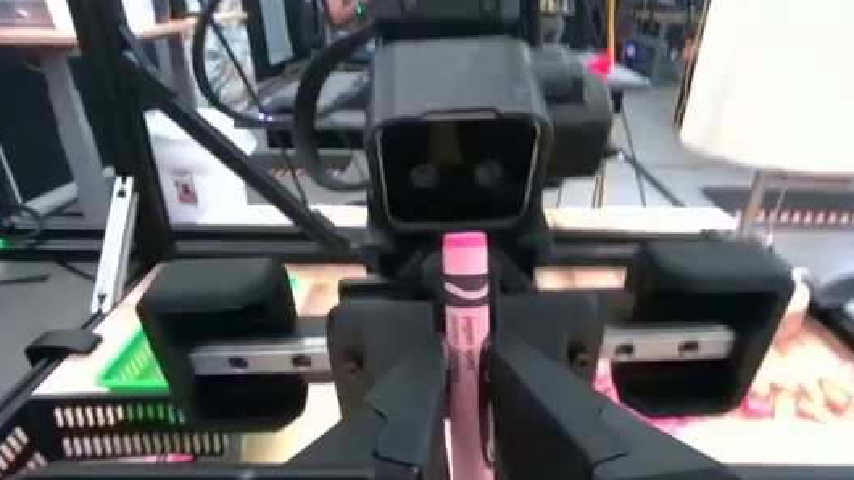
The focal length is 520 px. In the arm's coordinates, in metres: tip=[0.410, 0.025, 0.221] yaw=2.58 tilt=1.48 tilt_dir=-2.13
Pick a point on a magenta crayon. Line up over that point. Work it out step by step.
Magenta crayon: pixel (464, 245)
Spot straight below the gripper: (473, 352)
Error right in the picture ~ -0.003 m
Error up in the picture ~ 0.001 m
Picture right, in the arm's axes = (cos(yaw), sin(yaw)) = (cos(2.58), sin(2.58)) = (-0.846, 0.533)
Picture up, in the arm's axes = (-sin(yaw), cos(yaw)) = (-0.533, -0.846)
Move = error right * picture right + error up * picture up = -0.003 * (-0.846, 0.533) + 0.001 * (-0.533, -0.846) = (0.002, -0.002) m
New position = tip + move = (0.410, 0.025) + (0.002, -0.002) = (0.412, 0.023) m
Length of the move = sqrt(0.002**2 + (-0.002)**2) = 0.003 m
Lined up to begin with (within 0.02 m)? 0.003 < 0.02, so yes
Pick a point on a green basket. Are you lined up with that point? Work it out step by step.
Green basket: pixel (131, 364)
Spot straight below the gripper: (473, 352)
Error right in the picture ~ -0.229 m
Error up in the picture ~ 0.231 m (as if seen from straight overhead; perspective puts the point's pixel below the landing spot)
Picture right, in the arm's axes = (cos(yaw), sin(yaw)) = (cos(2.58), sin(2.58)) = (-0.846, 0.533)
Picture up, in the arm's axes = (-sin(yaw), cos(yaw)) = (-0.533, -0.846)
Move = error right * picture right + error up * picture up = -0.229 * (-0.846, 0.533) + 0.231 * (-0.533, -0.846) = (0.071, -0.317) m
New position = tip + move = (0.410, 0.025) + (0.071, -0.317) = (0.481, -0.292) m
Length of the move = sqrt(0.071**2 + (-0.317)**2) = 0.325 m
Lined up (within 0.02 m)? 0.325 >= 0.02, so no
